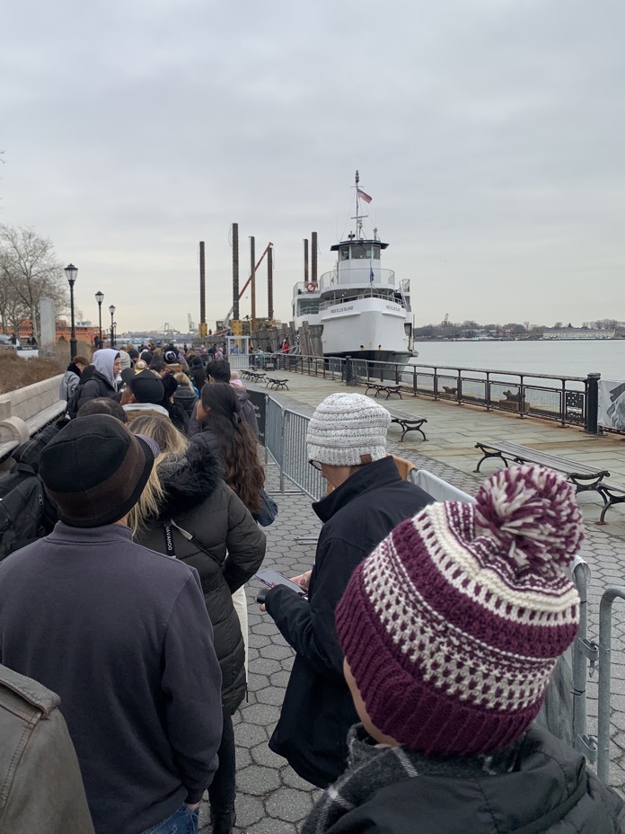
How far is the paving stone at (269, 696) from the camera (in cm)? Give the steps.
Endpoints: (253, 695), (284, 695)
Real span ≈ 19.9 cm
Span in the image = 284 - 253 = 31 px
Focal length ≈ 610 px
Depth = focal length * real span / span in the image = 610 * 19.9 / 31 = 391.6 cm
